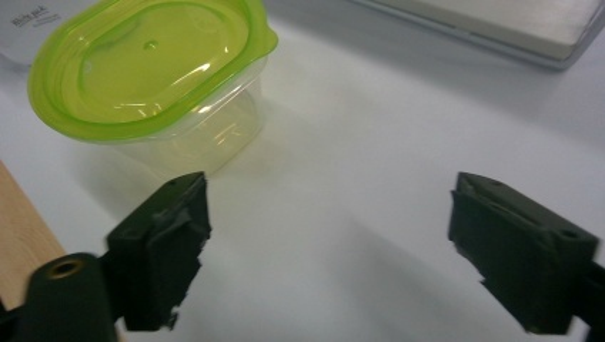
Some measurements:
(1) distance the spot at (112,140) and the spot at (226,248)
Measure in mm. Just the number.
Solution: 69
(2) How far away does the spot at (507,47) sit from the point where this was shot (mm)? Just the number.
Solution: 180
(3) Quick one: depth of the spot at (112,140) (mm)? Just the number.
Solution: 125
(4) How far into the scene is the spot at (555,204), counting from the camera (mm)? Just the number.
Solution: 139
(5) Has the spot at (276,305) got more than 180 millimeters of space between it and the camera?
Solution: no
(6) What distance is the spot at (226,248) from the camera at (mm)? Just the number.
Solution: 151
